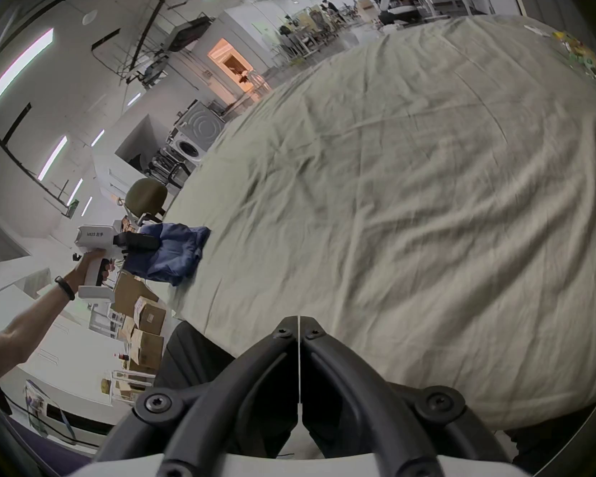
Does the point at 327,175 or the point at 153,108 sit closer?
the point at 327,175

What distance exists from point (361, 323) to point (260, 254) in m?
0.18

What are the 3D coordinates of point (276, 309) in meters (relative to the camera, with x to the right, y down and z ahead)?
(-0.026, 0.085, 0.232)

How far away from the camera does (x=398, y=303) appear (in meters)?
0.15

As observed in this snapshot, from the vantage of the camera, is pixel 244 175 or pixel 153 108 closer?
pixel 244 175

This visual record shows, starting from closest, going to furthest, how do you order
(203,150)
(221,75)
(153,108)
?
(203,150)
(153,108)
(221,75)

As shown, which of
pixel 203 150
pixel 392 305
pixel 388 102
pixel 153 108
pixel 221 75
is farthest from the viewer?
pixel 221 75

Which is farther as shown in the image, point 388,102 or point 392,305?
point 388,102

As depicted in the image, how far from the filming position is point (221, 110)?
20.567 ft

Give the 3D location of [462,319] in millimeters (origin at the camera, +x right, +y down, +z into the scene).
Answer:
(125, 63, 114)

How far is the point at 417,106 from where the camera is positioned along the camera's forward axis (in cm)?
23.8

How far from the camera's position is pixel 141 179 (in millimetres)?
1504

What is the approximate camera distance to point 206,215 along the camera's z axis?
53.7cm

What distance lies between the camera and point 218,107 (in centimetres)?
622.0

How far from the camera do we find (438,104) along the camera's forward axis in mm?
213

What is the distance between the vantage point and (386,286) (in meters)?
0.17

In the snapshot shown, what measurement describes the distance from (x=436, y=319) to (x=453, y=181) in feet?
0.45

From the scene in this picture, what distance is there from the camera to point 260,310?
24.7 centimetres

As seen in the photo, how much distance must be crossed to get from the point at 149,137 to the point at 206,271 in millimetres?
7945

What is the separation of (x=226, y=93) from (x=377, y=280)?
8.35m

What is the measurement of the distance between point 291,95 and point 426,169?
667 mm

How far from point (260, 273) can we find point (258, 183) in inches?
8.22

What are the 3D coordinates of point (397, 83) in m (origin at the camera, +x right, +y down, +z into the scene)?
(0.198, -0.304, 0.293)
